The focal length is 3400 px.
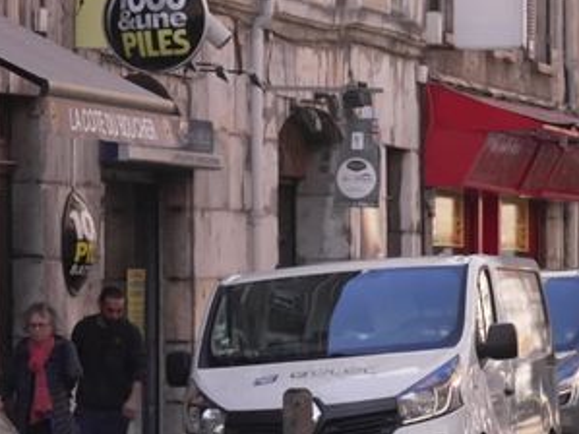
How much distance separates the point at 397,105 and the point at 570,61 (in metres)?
9.03

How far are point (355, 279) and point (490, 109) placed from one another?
50.9ft

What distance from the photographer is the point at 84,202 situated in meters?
27.6

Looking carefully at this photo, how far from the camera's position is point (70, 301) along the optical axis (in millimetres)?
27382

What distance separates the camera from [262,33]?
105 feet

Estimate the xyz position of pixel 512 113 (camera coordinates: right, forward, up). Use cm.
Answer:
(254, 3878, 118)

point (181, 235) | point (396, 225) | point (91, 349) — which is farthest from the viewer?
point (396, 225)

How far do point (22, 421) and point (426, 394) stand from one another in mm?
3077

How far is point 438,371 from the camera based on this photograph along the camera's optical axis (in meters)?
21.5

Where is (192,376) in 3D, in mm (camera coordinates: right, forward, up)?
(-627, 22012, -1035)

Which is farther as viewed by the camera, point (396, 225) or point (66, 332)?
point (396, 225)

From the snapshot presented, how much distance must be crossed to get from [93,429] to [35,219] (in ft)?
10.6

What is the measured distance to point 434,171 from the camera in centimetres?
3802

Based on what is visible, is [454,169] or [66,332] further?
[454,169]

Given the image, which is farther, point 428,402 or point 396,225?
point 396,225

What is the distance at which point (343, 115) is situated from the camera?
33.6 m

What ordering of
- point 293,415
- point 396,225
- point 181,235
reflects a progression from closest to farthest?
point 293,415 < point 181,235 < point 396,225

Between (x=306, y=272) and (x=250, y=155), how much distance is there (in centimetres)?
882

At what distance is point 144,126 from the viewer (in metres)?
25.0

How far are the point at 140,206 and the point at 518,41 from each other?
9550mm

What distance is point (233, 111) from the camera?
31.2 metres

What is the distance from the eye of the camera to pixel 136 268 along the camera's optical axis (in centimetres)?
2988

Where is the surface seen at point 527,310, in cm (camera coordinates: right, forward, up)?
(170, 2419, -67)
